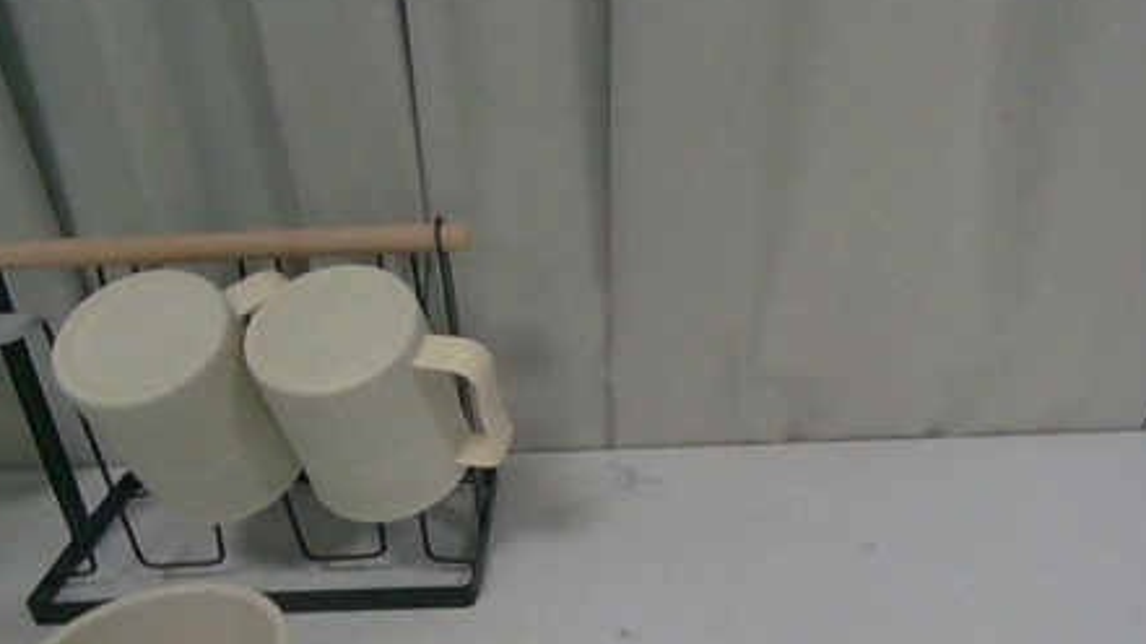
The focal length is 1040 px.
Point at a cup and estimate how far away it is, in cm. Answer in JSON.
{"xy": [357, 380], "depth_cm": 41.8}
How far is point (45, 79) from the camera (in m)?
0.516
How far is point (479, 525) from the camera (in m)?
0.563
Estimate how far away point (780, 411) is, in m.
0.631
